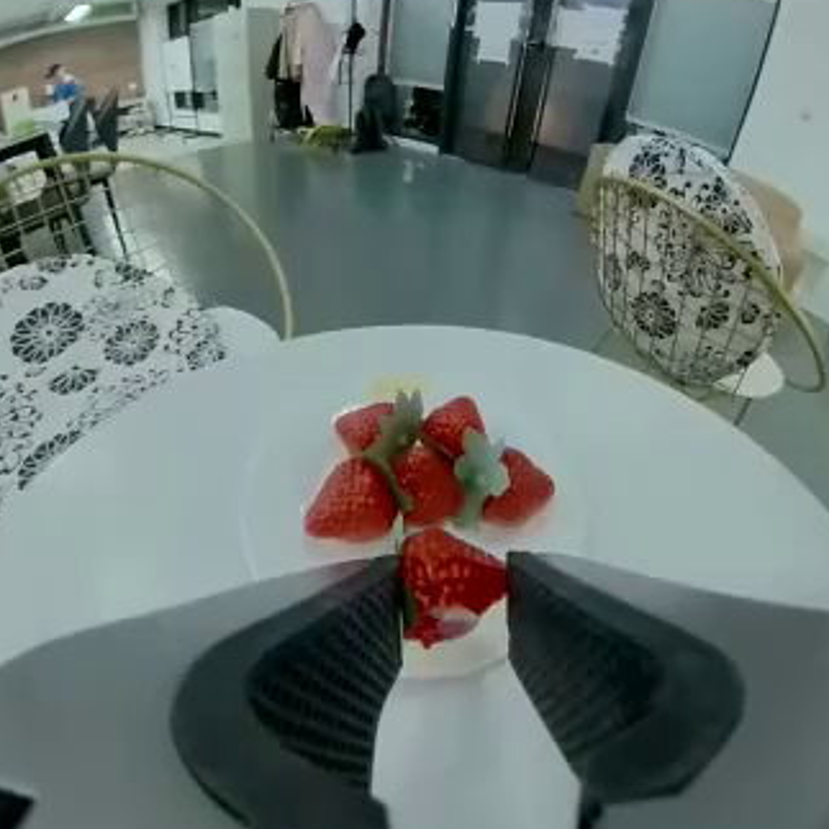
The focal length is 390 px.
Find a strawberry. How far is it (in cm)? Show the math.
Location: (527, 494)
Opposite edges: (508, 525), (532, 460)
Size in pixels = sqrt((532 - 508)^2 + (525 - 460)^2) = 69 px
Real size: about 3.0 cm
Depth = focal length * real size / size in pixels = 390 * 3.0 / 69 = 17.0 cm
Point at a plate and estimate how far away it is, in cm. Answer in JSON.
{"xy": [299, 452], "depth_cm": 17.9}
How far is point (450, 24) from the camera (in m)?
2.86
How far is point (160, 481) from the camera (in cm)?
15.8
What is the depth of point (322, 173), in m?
2.97
